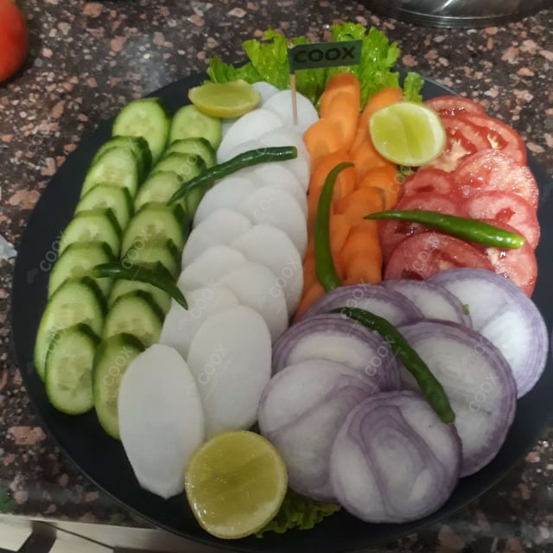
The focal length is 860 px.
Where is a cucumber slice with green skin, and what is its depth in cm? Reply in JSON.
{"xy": [111, 378], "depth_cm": 39.9}
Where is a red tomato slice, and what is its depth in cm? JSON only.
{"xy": [432, 257], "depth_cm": 44.3}
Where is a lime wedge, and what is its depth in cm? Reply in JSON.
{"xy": [235, 484], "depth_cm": 37.6}
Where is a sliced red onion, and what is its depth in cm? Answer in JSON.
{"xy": [467, 384], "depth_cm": 39.3}
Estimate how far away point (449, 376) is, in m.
0.393
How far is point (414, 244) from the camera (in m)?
0.446
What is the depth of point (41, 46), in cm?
59.2
